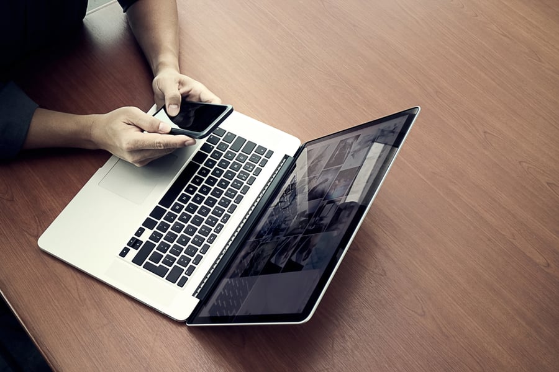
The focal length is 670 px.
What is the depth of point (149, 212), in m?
0.98
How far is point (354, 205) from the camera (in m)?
0.88
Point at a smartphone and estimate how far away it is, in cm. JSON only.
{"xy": [197, 118], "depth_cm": 100.4}
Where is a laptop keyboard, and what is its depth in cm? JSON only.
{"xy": [197, 207], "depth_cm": 99.1}
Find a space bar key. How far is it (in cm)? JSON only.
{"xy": [179, 185], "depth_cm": 100.6}
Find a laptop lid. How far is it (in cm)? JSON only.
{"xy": [304, 228], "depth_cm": 90.6}
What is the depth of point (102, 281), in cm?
94.3
